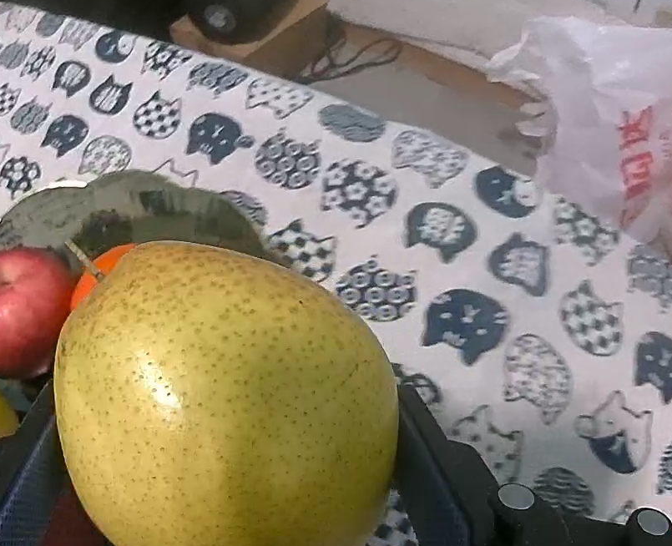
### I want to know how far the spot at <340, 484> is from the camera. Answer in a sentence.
Measured from the camera, the spot at <340, 484> is 82 millimetres away.

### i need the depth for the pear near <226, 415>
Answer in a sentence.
The range from the camera to the pear near <226, 415> is 74 millimetres.

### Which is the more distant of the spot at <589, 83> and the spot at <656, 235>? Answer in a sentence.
Of the spot at <589, 83> and the spot at <656, 235>, the one with the larger depth is the spot at <656, 235>.

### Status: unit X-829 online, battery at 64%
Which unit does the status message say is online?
X-829

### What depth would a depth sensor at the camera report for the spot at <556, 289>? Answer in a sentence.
In this image, the depth of the spot at <556, 289> is roughly 249 millimetres.

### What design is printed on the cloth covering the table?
The cloth is printed with dark, patterned cat heads on a white background.

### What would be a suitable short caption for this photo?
Gripper picking up a pear

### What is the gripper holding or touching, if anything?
The gripper has a large yellow-green pear between its jaws.

